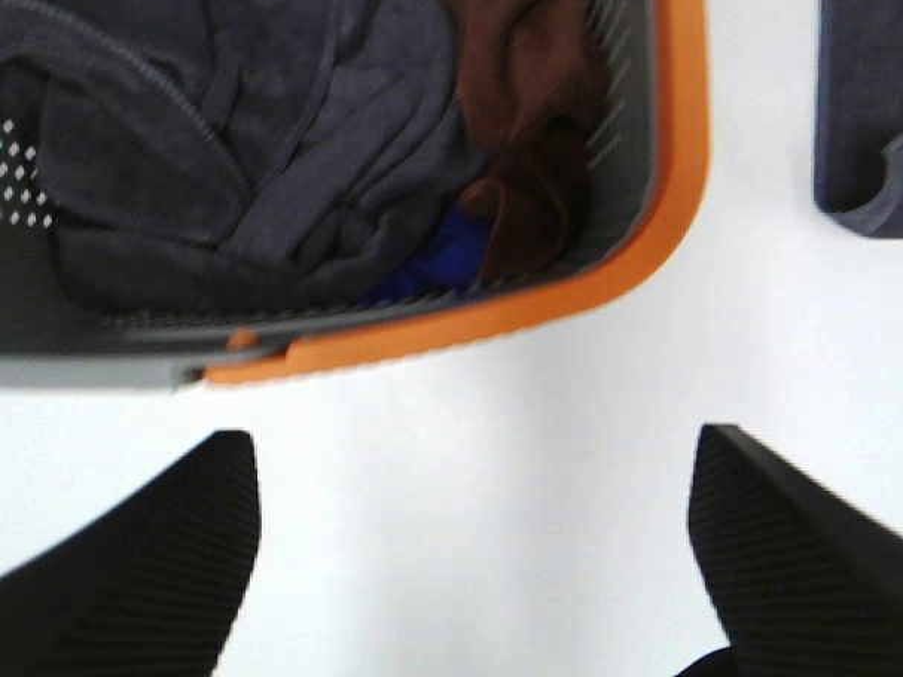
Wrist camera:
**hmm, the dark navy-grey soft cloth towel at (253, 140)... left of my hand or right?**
left

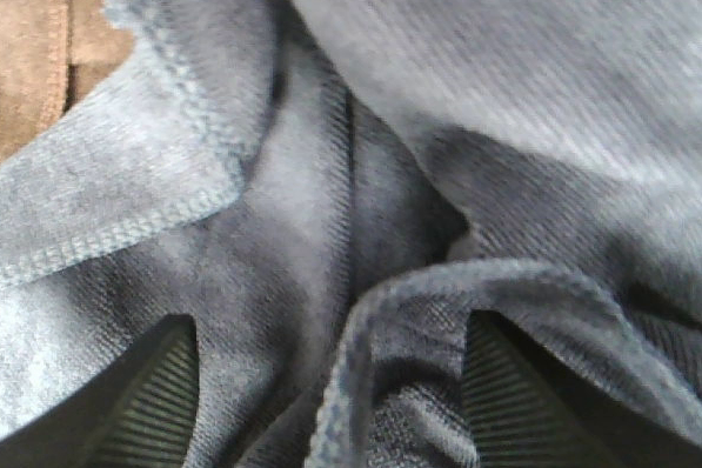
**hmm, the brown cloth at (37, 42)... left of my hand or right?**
left

